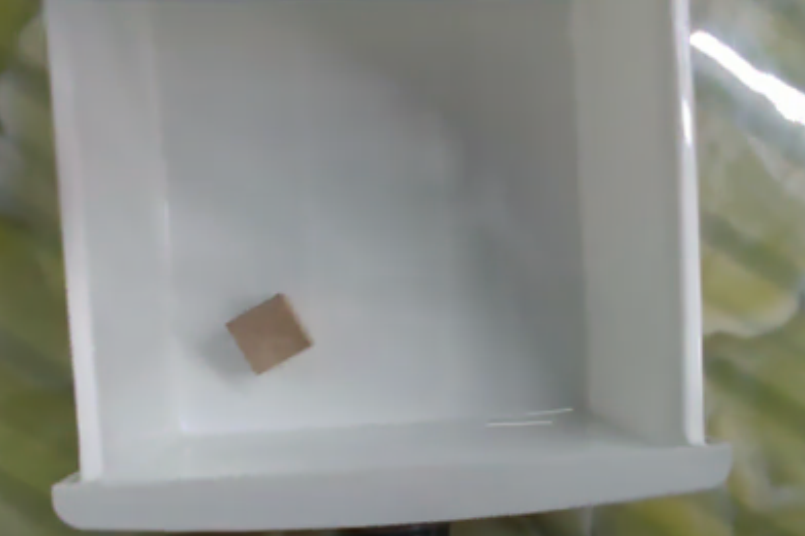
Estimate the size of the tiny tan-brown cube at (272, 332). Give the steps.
Real span ≈ 2.1 cm
Edge pixels: (240, 350), (296, 319)
Span in pixels = √((296 − 240)² + (350 − 319)²) = 64 px
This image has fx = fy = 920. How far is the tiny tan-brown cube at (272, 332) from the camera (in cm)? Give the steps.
Distance = focal length × real span ÷ span in pixels = 920 × 2.1 ÷ 64 = 30.2 cm
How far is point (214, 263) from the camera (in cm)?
30.8
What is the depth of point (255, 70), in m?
0.308
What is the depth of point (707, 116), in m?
0.322
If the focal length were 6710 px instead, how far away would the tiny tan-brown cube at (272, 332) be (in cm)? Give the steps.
Distance = focal length × real span ÷ span in pixels = 6710 × 2.1 ÷ 64 = 220.2 cm
